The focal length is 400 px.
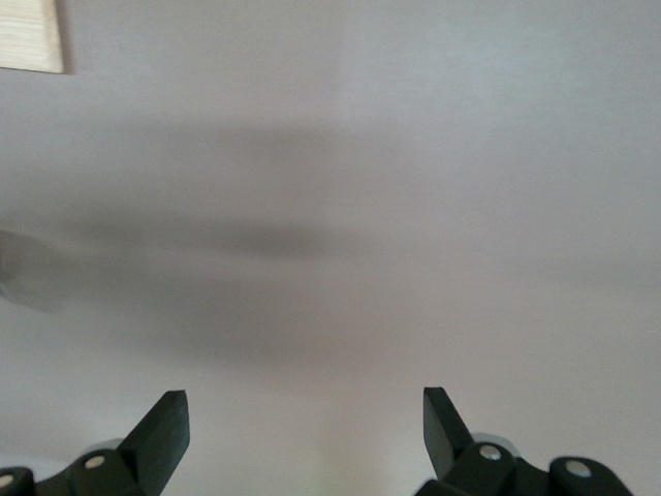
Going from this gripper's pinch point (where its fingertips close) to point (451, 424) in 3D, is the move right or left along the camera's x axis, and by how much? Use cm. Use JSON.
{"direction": "right", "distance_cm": 4.7}

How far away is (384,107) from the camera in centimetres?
38.5

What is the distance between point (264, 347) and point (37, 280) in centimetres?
29.2

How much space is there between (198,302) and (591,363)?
1.522ft

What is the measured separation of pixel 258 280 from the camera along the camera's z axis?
1.509 ft

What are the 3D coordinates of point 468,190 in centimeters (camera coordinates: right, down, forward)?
(13.7, -6.0, 40.4)

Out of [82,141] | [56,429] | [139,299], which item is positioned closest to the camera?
[82,141]

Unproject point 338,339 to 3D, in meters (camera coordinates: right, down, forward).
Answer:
(0.006, 0.107, 0.477)

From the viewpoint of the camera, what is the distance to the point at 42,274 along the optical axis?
0.483m

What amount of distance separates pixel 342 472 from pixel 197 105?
49.8 centimetres

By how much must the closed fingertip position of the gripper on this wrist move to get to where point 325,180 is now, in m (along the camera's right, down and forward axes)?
(0.003, -0.131, 0.251)

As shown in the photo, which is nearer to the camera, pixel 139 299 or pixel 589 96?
pixel 589 96

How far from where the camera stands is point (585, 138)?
14.87 inches

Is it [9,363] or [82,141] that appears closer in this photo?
[82,141]

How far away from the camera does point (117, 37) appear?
0.385 meters

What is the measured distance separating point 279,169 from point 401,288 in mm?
186

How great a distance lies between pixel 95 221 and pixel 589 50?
53.0 cm

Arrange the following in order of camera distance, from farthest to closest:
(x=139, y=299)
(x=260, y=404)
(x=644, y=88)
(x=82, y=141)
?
(x=260, y=404)
(x=139, y=299)
(x=82, y=141)
(x=644, y=88)

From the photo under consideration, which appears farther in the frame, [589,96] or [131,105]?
[131,105]

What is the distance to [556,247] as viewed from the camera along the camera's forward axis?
1.364ft

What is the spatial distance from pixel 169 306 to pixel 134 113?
0.729 feet

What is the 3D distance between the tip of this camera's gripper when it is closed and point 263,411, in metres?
0.399

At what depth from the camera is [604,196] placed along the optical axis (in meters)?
0.394

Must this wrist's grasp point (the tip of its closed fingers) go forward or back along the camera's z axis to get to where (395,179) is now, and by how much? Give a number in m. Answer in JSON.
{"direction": "forward", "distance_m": 0.244}

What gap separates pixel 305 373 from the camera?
1.633 ft

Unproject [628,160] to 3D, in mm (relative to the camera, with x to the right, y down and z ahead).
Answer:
(284, -86, 381)

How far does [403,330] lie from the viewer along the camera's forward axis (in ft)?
1.525
